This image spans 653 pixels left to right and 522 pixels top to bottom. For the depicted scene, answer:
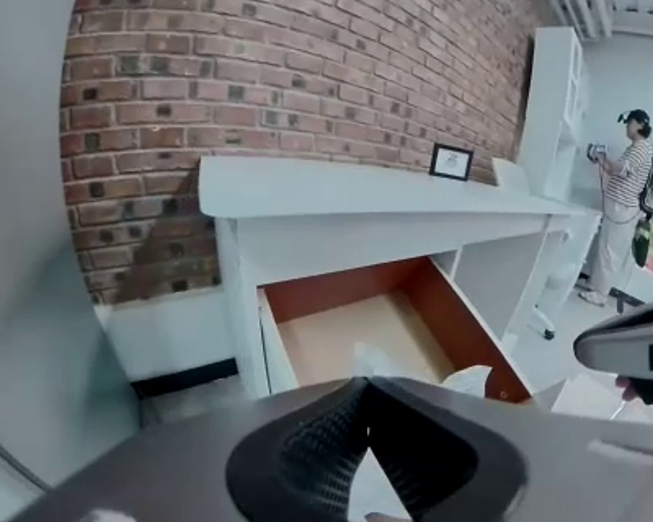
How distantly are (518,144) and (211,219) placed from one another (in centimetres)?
198.6

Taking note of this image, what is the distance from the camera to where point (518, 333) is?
3.163 feet

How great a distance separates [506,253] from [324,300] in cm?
70.8

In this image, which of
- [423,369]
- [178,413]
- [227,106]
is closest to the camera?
[423,369]

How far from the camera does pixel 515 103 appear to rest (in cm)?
117.4

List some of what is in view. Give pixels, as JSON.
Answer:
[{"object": "person", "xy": [617, 212]}]

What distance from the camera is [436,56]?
0.785 metres

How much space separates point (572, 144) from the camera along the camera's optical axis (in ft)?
4.339

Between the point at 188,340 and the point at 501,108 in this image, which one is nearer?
the point at 188,340

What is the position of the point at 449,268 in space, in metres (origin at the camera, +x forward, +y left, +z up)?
(0.371, -0.200, -0.012)

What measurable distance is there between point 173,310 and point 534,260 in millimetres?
1153

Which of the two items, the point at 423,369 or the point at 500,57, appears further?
the point at 500,57

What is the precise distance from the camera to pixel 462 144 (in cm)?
107.2

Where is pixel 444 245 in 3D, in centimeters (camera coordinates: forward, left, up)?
(32.1, -16.6, 2.2)

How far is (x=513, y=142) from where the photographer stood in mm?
1325

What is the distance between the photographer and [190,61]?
48.7 cm

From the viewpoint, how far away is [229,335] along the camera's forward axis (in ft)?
2.794

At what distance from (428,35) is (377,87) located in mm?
371
